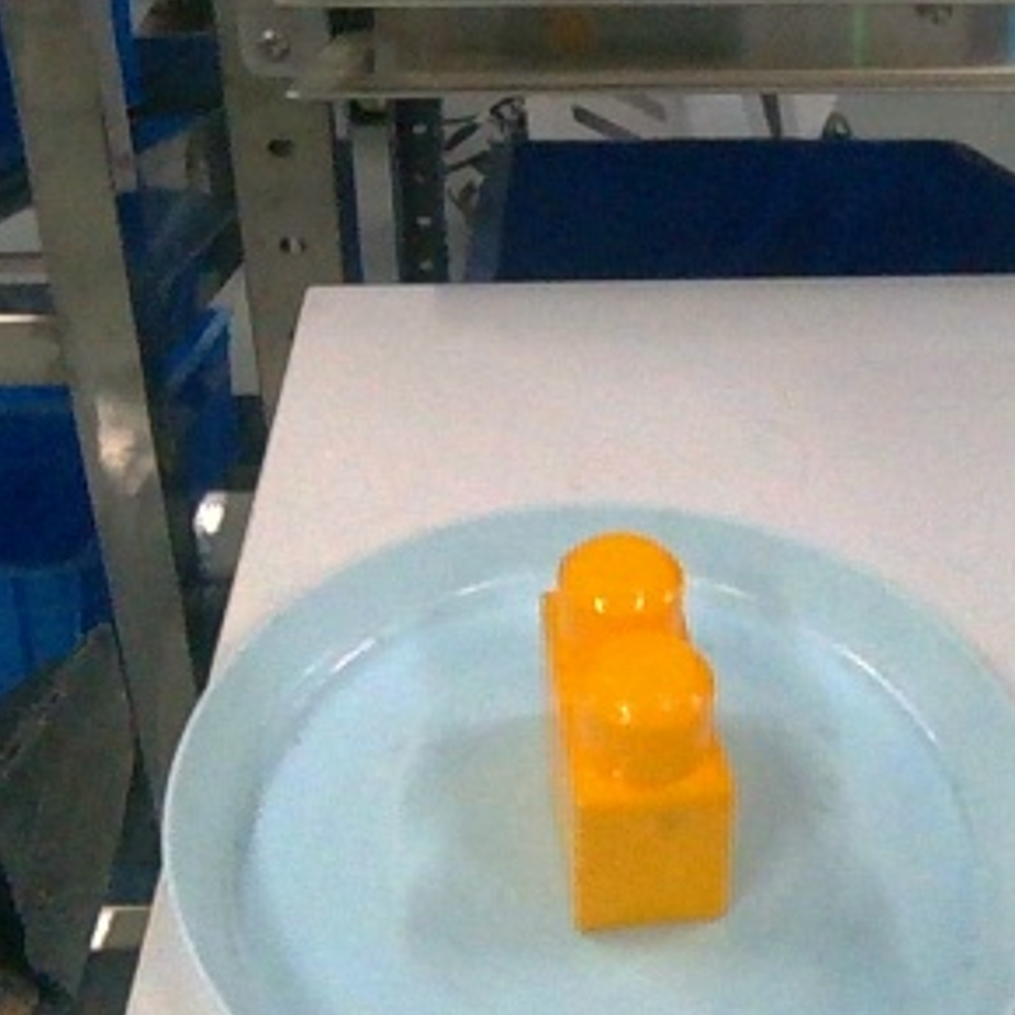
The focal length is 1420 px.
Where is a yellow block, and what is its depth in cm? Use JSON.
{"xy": [635, 743], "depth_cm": 25.4}
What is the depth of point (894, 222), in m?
1.025
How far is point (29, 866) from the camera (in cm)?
8.5
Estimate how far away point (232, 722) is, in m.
0.311
